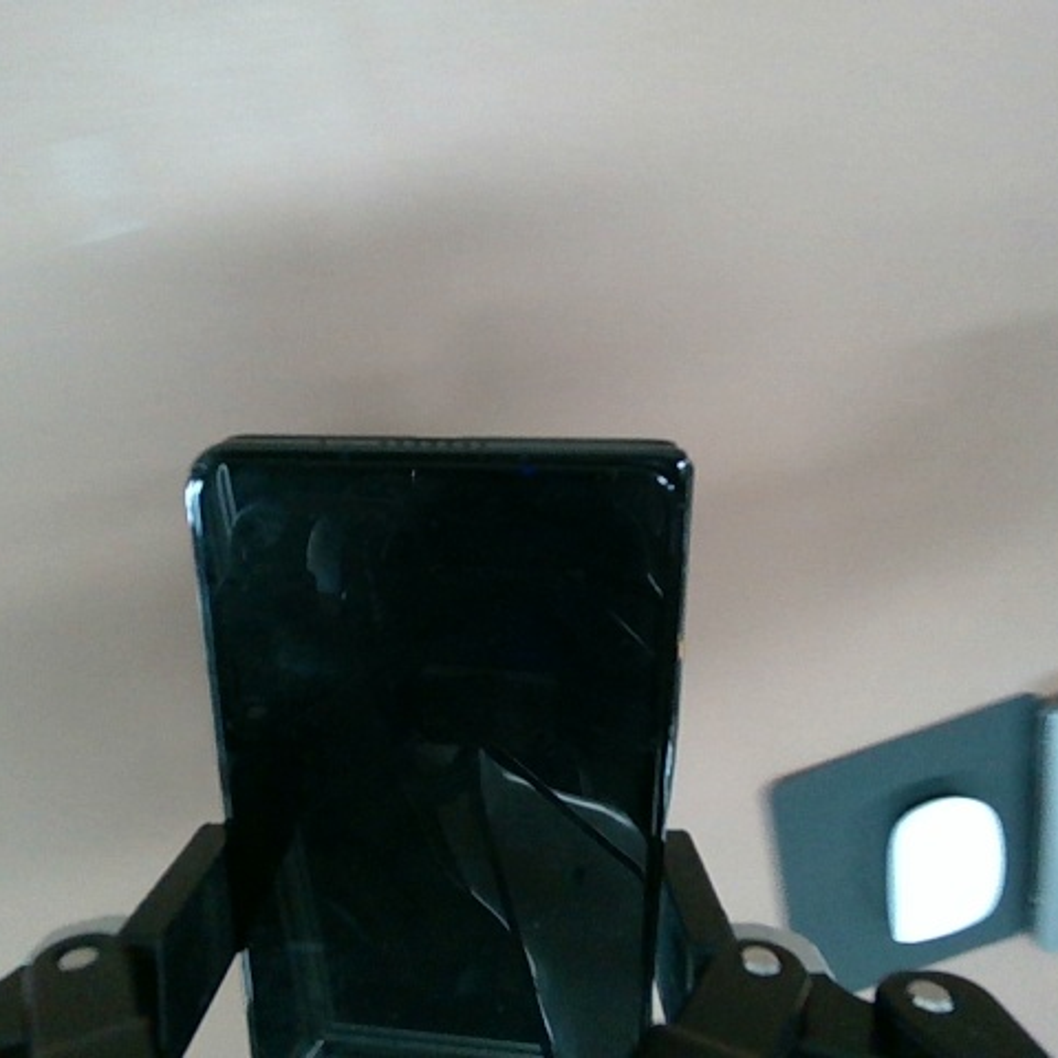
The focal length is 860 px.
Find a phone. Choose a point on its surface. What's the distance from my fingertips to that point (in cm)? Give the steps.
Where the fingertips would meet: pixel (444, 861), depth ≈ 16.4 cm
Phone: pixel (444, 618), depth ≈ 12.2 cm
Forward = object depth - fingertip depth = 12.2 - 16.4 = -4.2 cm
Right of the fingertips ≈ 0.3 cm
Down from the fingertips ≈ -5.1 cm
Straight-line distance = √(forward² + right² + down²) = √((-4.2)² + 0.3² + (-5.1)²) = 6.6 cm
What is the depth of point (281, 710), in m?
0.129
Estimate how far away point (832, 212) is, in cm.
33.1
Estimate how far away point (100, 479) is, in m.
0.326
